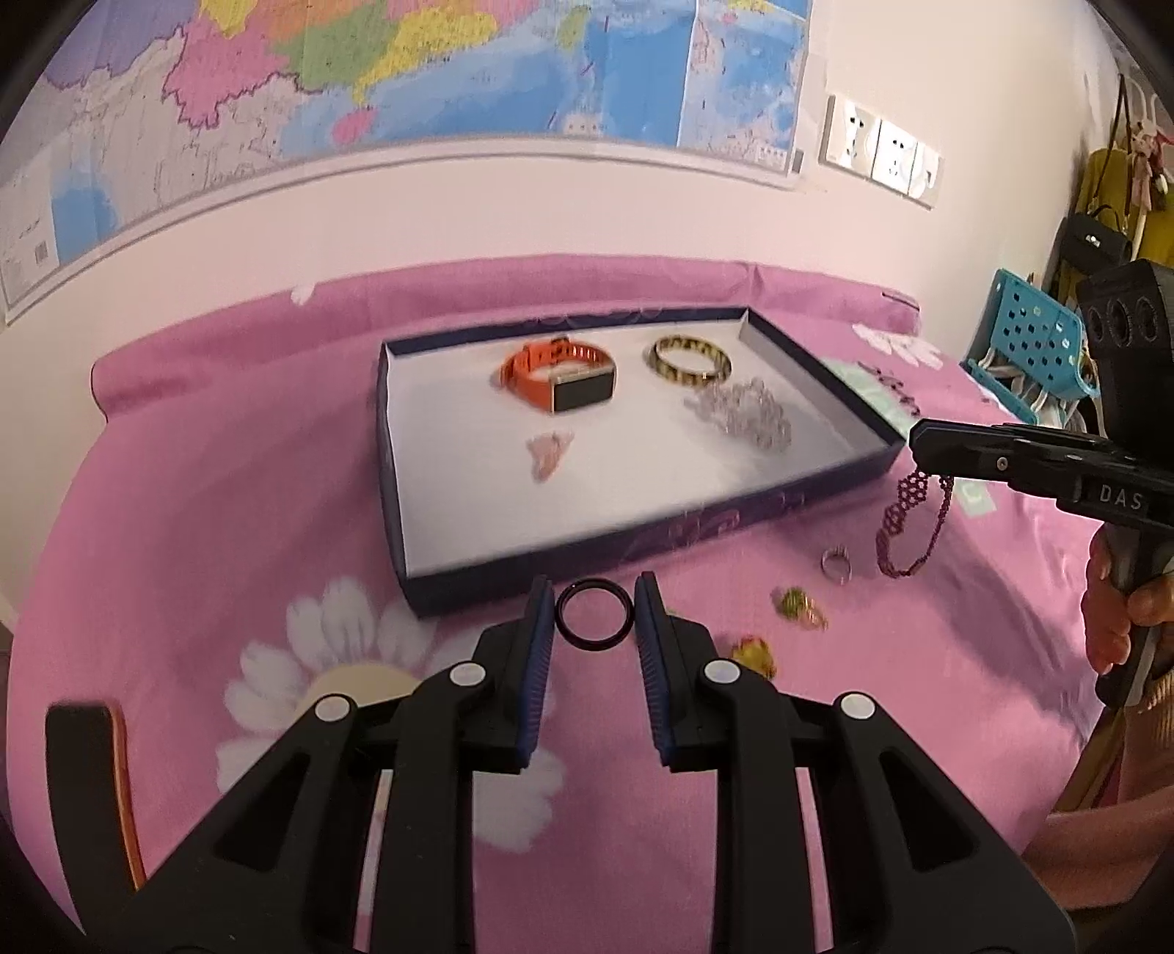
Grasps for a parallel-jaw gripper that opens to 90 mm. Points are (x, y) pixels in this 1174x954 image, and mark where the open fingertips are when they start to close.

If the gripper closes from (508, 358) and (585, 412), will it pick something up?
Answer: Yes

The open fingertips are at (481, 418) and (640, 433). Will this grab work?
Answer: No

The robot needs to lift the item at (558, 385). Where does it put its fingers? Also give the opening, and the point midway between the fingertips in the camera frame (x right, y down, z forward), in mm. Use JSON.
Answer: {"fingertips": [[487, 374], [627, 383]], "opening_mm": 90, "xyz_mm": [-22, -61, 283]}

